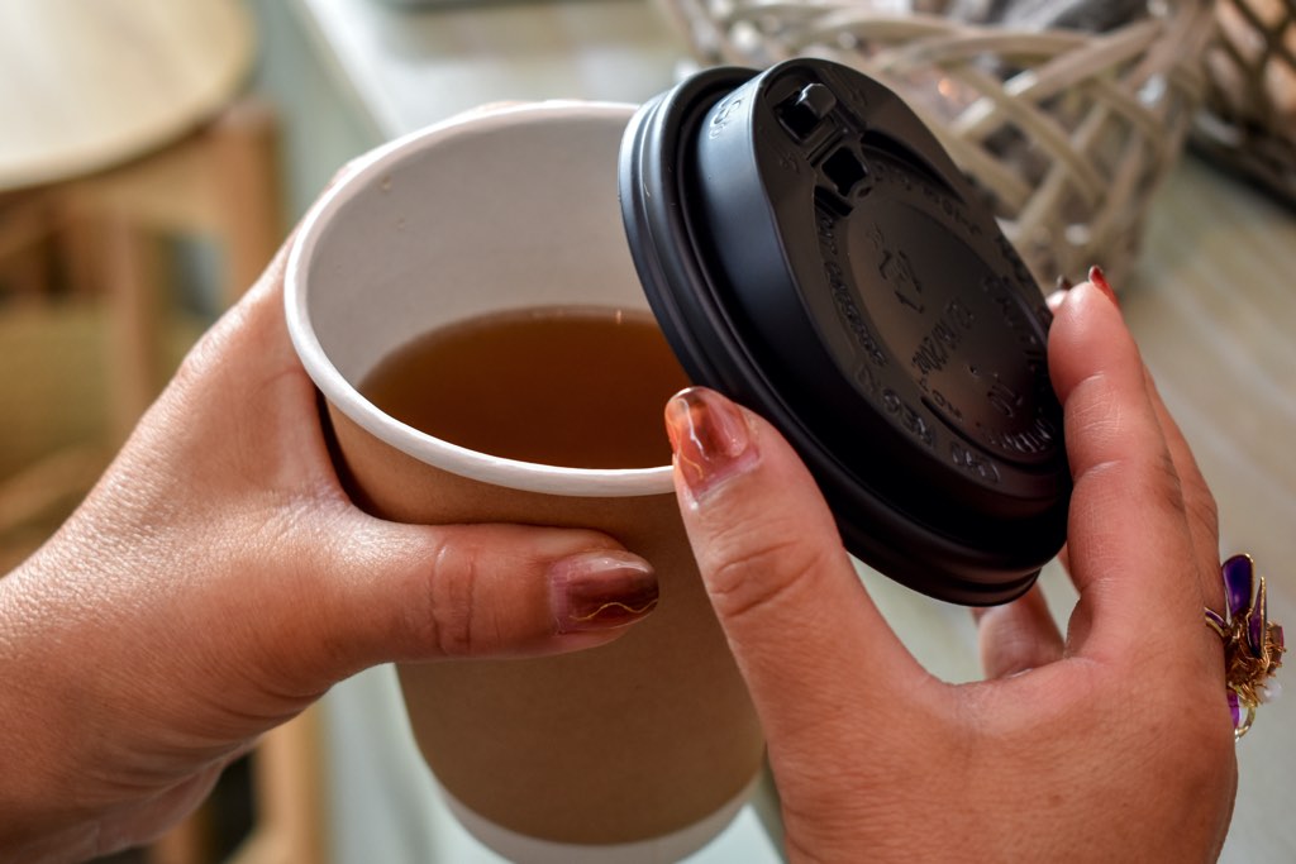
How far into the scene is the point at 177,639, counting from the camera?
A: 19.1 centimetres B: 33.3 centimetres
B
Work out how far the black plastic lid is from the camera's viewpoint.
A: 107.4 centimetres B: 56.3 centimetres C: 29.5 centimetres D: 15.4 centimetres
C
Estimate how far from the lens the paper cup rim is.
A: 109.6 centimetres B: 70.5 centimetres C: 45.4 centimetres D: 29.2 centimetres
D
